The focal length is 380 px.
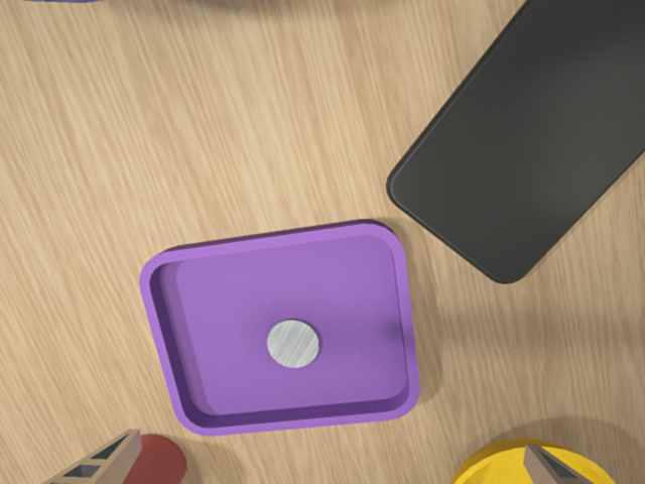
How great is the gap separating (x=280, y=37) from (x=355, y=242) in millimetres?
89

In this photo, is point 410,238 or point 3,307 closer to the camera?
point 410,238

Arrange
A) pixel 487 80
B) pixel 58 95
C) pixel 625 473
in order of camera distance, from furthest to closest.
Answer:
pixel 625 473
pixel 58 95
pixel 487 80

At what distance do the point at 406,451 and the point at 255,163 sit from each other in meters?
0.16

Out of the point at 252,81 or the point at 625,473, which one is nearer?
the point at 252,81

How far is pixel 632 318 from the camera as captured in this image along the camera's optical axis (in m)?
0.17

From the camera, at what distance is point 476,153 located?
0.492ft

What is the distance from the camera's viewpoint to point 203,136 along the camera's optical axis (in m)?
0.16

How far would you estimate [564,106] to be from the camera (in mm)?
144

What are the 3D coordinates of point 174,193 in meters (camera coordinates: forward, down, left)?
(0.170, -0.022, 0.066)

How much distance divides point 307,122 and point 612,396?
189mm

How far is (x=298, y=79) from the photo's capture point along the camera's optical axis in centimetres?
15.6

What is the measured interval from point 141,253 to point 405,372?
0.14 metres

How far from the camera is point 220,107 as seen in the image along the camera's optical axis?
161mm

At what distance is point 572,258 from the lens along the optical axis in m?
0.17

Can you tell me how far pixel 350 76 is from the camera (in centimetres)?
15.4

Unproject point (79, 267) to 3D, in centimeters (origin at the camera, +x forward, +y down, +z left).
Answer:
(18.2, 1.2, 11.6)
